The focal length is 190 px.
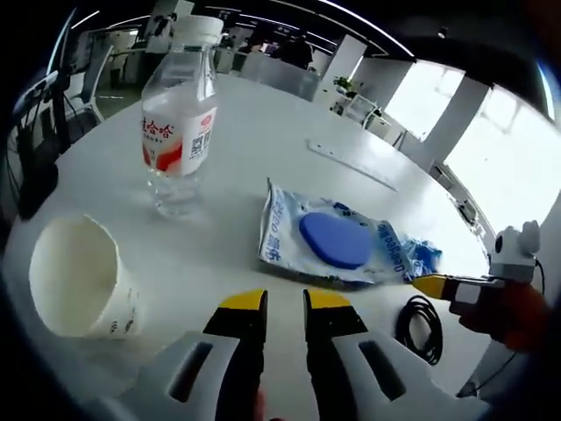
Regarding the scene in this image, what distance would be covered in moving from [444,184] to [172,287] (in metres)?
2.667

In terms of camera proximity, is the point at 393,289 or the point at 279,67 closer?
the point at 393,289

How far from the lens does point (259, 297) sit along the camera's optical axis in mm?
100

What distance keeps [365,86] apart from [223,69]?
12.705 feet

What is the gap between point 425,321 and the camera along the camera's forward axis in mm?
182

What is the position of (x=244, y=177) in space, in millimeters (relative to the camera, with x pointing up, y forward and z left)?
(42, 242, 57)

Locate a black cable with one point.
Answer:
[419,326]

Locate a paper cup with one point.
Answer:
(74,279)

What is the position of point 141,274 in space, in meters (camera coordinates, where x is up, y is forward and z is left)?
(-0.054, 0.113, 0.121)

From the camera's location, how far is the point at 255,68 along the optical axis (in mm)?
754

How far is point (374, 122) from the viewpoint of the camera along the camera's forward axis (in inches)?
109.02

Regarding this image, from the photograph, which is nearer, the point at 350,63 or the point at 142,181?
the point at 142,181

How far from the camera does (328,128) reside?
56.7 centimetres

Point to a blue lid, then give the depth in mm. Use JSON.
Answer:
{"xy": [333, 241], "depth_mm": 206}

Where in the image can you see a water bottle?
(181, 123)

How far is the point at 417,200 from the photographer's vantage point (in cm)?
49.0

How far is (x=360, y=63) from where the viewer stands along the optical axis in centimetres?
427.2

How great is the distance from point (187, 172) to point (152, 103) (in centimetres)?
6.1

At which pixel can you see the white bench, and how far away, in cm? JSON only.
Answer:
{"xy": [264, 132], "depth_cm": 36.2}

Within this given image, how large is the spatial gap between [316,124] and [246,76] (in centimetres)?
55.7

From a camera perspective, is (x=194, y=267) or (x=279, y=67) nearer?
(x=194, y=267)

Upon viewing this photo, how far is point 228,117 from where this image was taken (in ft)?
1.167
